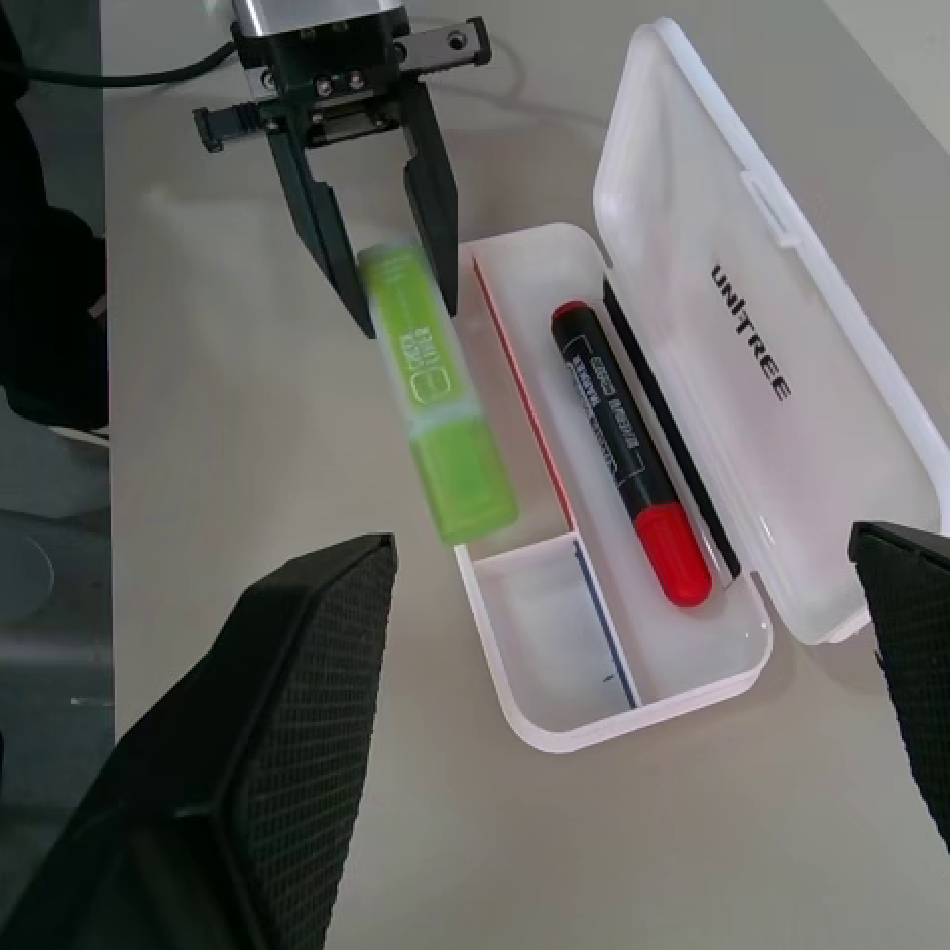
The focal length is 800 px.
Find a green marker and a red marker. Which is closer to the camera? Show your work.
Green marker: pixel (456, 452), depth ≈ 24.1 cm
Red marker: pixel (632, 454), depth ≈ 27.4 cm
Depths: 24.1 < 27.4
Closer to the camera: green marker
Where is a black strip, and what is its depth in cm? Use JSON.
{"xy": [684, 462], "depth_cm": 28.2}
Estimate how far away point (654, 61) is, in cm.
25.6
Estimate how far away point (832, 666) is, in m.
0.261
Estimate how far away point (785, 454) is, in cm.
24.0
